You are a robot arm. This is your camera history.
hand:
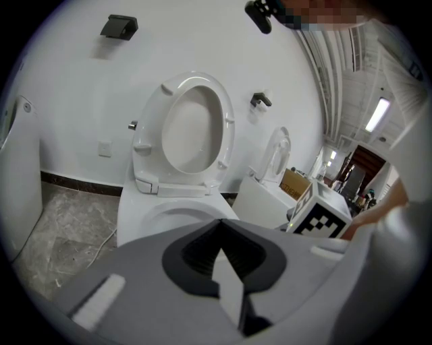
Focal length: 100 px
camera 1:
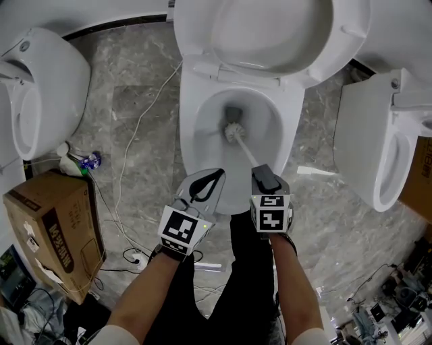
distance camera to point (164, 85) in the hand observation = 225mm
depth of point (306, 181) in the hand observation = 981mm
